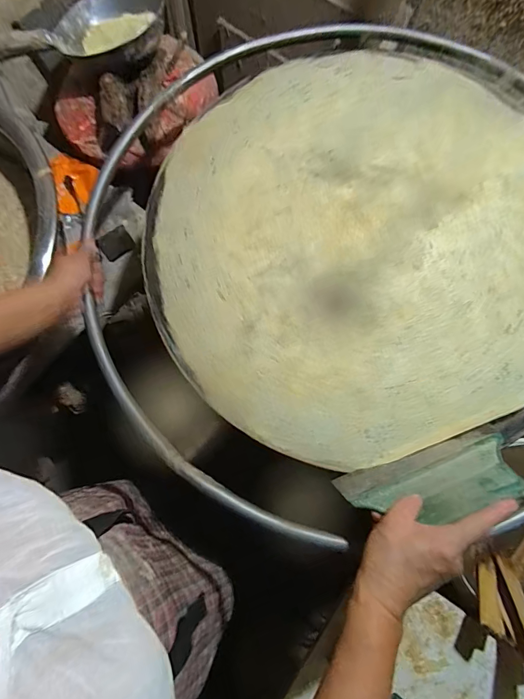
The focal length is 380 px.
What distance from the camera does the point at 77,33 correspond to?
824 mm

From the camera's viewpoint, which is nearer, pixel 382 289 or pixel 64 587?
pixel 64 587

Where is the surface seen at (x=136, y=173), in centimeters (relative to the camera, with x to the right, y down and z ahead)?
(-25.4, -36.0, 80.9)

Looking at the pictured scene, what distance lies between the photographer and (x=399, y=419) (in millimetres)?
472

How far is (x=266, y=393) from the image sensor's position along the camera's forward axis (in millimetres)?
487

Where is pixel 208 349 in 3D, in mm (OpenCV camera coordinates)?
(-67, 1, 502)

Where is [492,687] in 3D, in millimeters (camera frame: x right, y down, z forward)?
(347, 507, 538)

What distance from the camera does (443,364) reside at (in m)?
0.485

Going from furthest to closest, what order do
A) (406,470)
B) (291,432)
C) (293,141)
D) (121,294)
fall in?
1. (121,294)
2. (293,141)
3. (291,432)
4. (406,470)

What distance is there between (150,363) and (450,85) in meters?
1.100

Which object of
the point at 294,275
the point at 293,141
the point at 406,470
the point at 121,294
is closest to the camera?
the point at 406,470

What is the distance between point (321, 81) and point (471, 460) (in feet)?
1.941

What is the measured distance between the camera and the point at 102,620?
229 mm

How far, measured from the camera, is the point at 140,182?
2.669 ft

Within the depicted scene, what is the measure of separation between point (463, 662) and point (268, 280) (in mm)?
646

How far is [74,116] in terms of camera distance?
811mm

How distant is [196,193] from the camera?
562 mm

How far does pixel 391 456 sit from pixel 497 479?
12.0 centimetres

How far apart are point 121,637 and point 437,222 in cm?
57.5

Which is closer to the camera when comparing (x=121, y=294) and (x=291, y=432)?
(x=291, y=432)

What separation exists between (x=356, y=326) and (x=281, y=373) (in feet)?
0.384

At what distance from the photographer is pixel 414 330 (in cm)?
49.7

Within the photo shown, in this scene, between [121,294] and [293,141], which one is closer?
[293,141]
